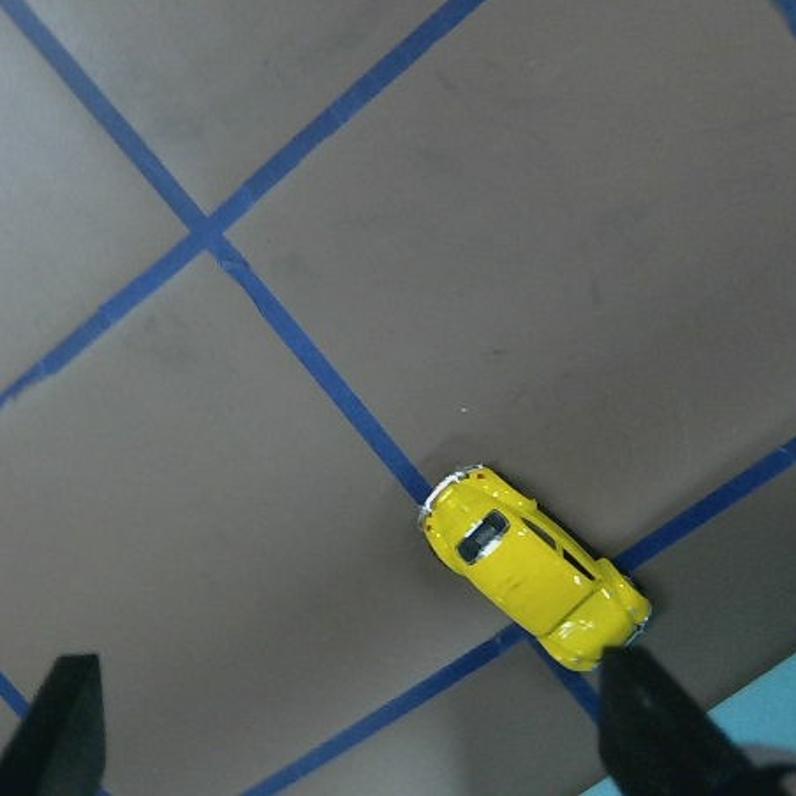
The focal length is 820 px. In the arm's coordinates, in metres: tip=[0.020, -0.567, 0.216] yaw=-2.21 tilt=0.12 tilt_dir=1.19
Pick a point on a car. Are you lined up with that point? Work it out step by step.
Car: pixel (573, 601)
Going straight down, the gripper lands at: (369, 427)
Offset right in the picture ≈ 0.087 m
Offset up in the picture ≈ -0.069 m
Picture right, in the arm's axes = (cos(yaw), sin(yaw)) = (cos(-2.21), sin(-2.21)) = (-0.597, -0.803)
Picture up, in the arm's axes = (-sin(yaw), cos(yaw)) = (0.803, -0.597)
Move = offset right × picture right + offset up × picture up = 0.087 × (-0.597, -0.803) + (-0.069) × (0.803, -0.597) = (-0.107, -0.029) m
Target = tip + move = (0.020, -0.567) + (-0.107, -0.029) = (-0.087, -0.596) m
Distance to move = √((-0.107)² + (-0.029)²) = 0.111 m
Lined up (within 0.02 m)? 0.111 ≥ 0.02, so no
